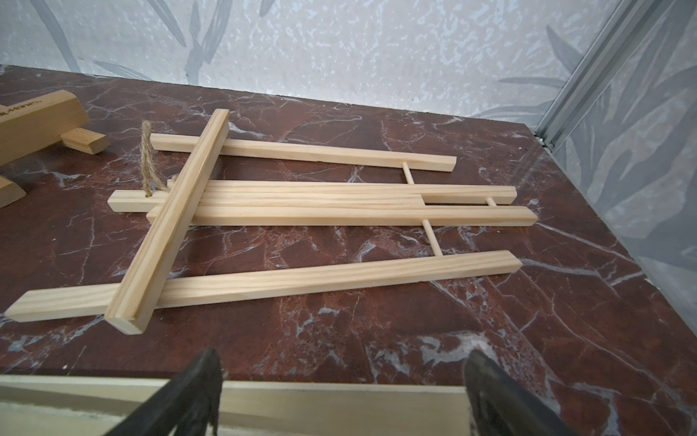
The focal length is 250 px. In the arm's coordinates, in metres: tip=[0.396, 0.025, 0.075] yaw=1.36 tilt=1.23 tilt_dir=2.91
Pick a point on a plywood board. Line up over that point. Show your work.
Plywood board: pixel (320, 404)
Where the gripper would land: (334, 396)
Error right in the picture ≈ -0.008 m
Error up in the picture ≈ -0.005 m
Picture right, in the arm's axes = (cos(yaw), sin(yaw)) = (cos(1.36), sin(1.36)) = (0.209, 0.978)
Picture up, in the arm's axes = (-sin(yaw), cos(yaw)) = (-0.978, 0.209)
Move = error right * picture right + error up * picture up = -0.008 * (0.209, 0.978) + (-0.005) * (-0.978, 0.209) = (0.003, -0.009) m
New position = tip + move = (0.396, 0.025) + (0.003, -0.009) = (0.399, 0.016) m
Distance to move = sqrt(0.003^2 + (-0.009)^2) = 0.009 m
Lined up already (within 0.02 m)? 0.009 < 0.02, so yes
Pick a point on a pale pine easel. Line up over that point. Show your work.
Pale pine easel: pixel (301, 212)
Where the gripper would land: (334, 396)
Error right in the picture ≈ -0.033 m
Error up in the picture ≈ 0.125 m
Picture right, in the arm's axes = (cos(yaw), sin(yaw)) = (cos(1.36), sin(1.36)) = (0.209, 0.978)
Picture up, in the arm's axes = (-sin(yaw), cos(yaw)) = (-0.978, 0.209)
Move = error right * picture right + error up * picture up = -0.033 * (0.209, 0.978) + 0.125 * (-0.978, 0.209) = (-0.129, -0.006) m
New position = tip + move = (0.396, 0.025) + (-0.129, -0.006) = (0.267, 0.019) m
Distance to move = sqrt((-0.129)^2 + (-0.006)^2) = 0.129 m
Lined up already (within 0.02 m)? 0.129 >= 0.02, so no
